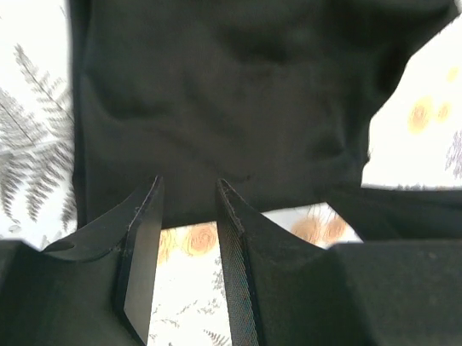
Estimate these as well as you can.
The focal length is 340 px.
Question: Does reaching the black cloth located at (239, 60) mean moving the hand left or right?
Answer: right

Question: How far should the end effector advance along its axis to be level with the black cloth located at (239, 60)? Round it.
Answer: 3 inches

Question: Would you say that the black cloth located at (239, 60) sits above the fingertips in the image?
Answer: yes

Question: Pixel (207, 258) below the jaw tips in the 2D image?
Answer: yes

